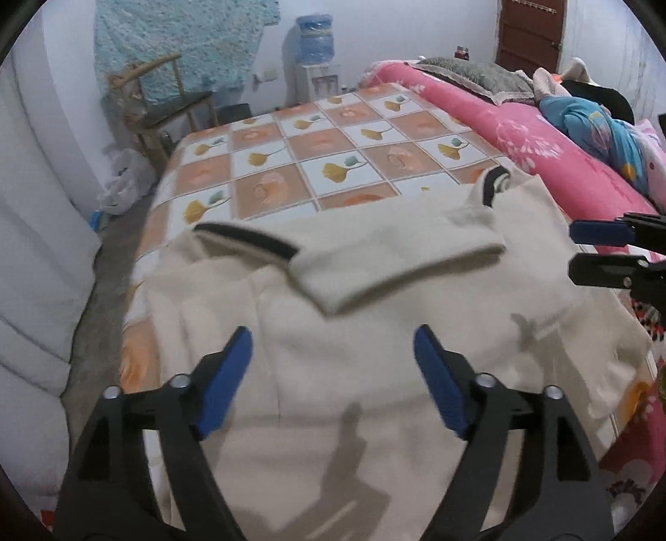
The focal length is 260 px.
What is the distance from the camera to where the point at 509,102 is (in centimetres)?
51.6

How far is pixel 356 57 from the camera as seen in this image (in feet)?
4.831

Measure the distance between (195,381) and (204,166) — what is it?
41.1 centimetres

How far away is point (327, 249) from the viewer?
218 millimetres

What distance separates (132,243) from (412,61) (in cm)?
138.3

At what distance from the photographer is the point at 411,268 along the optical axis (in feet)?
0.671

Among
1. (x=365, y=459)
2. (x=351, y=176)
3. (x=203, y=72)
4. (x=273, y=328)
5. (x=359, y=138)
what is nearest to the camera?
(x=365, y=459)

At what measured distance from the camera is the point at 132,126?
952 millimetres

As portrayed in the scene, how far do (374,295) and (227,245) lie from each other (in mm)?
144

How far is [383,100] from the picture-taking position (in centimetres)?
48.6

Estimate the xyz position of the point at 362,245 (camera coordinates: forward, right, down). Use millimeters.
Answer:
(221, 25, -21)

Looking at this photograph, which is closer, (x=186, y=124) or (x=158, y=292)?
(x=158, y=292)

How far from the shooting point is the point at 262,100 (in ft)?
5.265

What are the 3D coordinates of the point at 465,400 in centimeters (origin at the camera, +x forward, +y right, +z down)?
(6.5, 4.0, 4.0)

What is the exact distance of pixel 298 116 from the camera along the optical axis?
18.93 inches

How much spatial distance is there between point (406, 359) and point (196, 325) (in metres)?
0.167

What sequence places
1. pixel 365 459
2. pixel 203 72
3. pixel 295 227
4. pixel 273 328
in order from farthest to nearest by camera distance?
pixel 203 72 → pixel 295 227 → pixel 273 328 → pixel 365 459

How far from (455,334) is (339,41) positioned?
2045 mm

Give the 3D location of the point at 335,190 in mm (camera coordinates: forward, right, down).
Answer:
(319, 3, -101)

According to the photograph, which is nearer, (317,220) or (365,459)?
(365,459)

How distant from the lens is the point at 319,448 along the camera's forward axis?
15.3 cm

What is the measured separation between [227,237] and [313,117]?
372 mm

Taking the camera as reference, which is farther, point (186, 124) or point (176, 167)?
point (186, 124)
